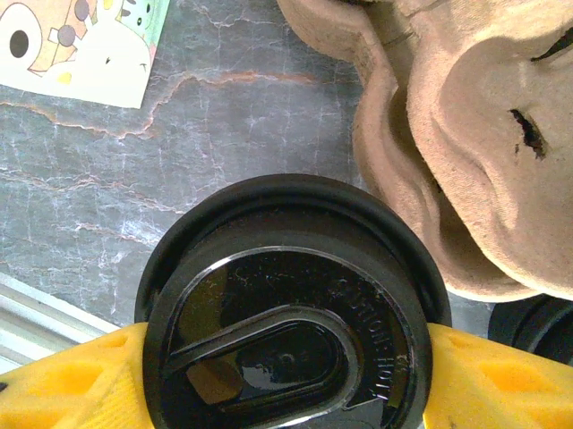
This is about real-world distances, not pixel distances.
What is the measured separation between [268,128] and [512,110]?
12.1 centimetres

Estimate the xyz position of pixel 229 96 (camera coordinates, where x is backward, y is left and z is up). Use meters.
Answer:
(-0.202, 0.035, 0.066)

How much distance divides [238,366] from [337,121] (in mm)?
149

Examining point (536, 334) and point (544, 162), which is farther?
point (536, 334)

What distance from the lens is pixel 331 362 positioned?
0.085 metres

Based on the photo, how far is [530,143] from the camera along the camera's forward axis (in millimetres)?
128

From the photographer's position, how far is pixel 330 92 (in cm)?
19.7

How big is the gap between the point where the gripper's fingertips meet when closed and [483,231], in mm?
70

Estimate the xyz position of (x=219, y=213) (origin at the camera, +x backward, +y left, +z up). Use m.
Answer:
(-0.093, 0.019, 0.000)

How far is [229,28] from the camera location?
0.196 meters

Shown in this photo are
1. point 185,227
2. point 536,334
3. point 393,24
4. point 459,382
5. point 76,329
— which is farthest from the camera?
point 76,329

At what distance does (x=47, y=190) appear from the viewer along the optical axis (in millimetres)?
220

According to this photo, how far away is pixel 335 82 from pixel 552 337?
171 millimetres

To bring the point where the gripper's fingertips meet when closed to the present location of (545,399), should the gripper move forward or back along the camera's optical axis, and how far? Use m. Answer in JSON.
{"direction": "back", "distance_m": 0.035}

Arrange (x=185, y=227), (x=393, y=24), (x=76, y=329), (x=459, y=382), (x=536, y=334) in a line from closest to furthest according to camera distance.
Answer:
(x=459, y=382), (x=185, y=227), (x=393, y=24), (x=536, y=334), (x=76, y=329)

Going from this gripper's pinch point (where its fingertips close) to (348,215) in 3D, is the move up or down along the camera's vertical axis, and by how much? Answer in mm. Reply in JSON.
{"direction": "up", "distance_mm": 34}

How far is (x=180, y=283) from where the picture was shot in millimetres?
79

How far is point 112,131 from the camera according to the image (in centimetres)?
21.1

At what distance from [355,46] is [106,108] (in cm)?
15.5

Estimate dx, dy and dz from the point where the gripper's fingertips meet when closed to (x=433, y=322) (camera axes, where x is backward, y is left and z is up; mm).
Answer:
(-1, -39, 5)

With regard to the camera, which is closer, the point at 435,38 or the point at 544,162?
the point at 435,38

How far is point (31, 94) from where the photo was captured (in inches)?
8.31

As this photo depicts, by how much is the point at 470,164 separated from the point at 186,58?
0.542ft

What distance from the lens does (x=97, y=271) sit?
8.88 inches

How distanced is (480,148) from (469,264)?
0.046 meters

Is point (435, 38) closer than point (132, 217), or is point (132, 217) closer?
point (435, 38)

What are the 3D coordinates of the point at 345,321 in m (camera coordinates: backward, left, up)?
(-0.082, -0.013, -0.026)
